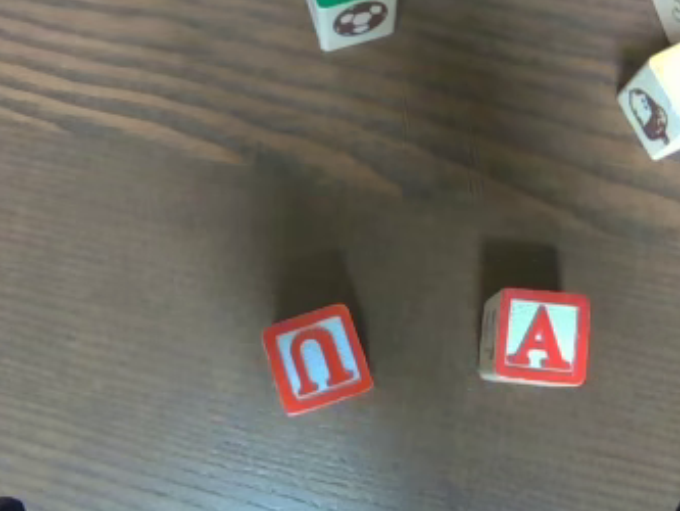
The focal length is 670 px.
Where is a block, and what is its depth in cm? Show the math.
Pixel: (311, 342)
Edges: (302, 315), (331, 404)
Size in the image = sqrt((331 - 302)^2 + (404 - 315)^2) = 94 px
Real size: about 3.1 cm
Depth = focal length * real size / size in the image = 670 * 3.1 / 94 = 22.1 cm
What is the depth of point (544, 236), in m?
0.252
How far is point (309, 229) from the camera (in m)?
0.255
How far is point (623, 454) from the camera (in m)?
0.241
